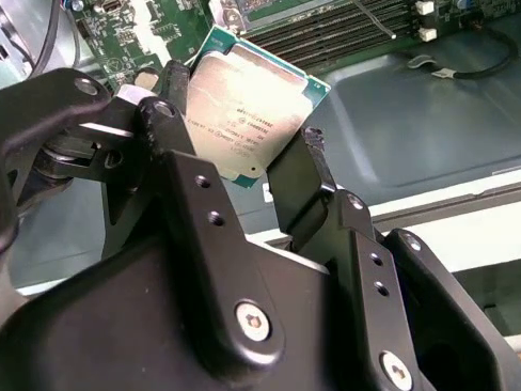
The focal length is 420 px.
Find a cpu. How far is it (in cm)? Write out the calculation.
Location: (243, 121)
Edges: (189, 82), (290, 139)
Size in the image = √((290 − 189)² + (139 − 82)²) = 116 px
Physical size ≈ 4.2 cm
Distance = focal length × physical size / size in the image = 420 × 4.2 / 116 = 15.2 cm
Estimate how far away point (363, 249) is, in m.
0.097
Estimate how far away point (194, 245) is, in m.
0.072
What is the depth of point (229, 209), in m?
0.084
